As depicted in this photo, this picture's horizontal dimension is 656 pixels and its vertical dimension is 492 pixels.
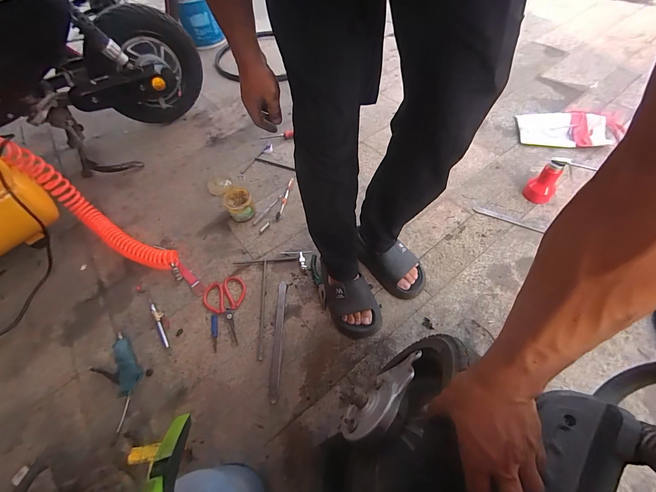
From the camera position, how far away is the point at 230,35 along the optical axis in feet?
1.469

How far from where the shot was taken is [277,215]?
0.964 m

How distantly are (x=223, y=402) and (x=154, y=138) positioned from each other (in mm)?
1056

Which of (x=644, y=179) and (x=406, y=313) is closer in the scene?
(x=644, y=179)

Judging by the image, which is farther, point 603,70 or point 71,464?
point 603,70

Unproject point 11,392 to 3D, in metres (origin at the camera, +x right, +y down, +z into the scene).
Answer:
(-0.711, 0.330, 0.688)

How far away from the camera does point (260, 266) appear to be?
865mm

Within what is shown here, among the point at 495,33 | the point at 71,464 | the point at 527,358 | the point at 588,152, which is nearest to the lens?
the point at 527,358

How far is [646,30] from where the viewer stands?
1370mm

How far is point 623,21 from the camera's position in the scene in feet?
4.690

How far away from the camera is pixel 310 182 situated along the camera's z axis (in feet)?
1.922

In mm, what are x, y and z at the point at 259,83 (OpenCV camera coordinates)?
(-112, -263, 497)

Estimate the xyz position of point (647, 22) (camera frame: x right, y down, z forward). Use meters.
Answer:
(1.460, -1.020, 1.401)

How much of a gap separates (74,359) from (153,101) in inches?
35.76

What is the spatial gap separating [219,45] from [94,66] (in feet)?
2.494

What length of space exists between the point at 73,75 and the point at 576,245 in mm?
1497

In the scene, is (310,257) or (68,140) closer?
(310,257)

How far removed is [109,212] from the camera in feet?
3.337

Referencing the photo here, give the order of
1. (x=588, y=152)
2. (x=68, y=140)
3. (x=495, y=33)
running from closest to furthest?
(x=495, y=33), (x=588, y=152), (x=68, y=140)

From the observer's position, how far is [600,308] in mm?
207

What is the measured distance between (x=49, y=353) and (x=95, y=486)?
367 mm

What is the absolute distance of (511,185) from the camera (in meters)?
0.969

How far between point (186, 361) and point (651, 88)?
32.72 inches
